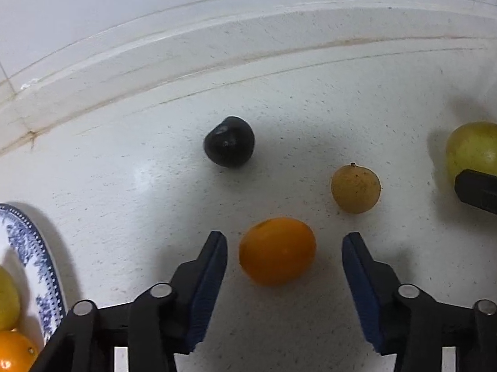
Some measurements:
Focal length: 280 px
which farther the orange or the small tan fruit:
small tan fruit
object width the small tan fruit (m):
0.025
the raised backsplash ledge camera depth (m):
0.223
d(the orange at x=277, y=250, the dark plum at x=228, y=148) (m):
0.067
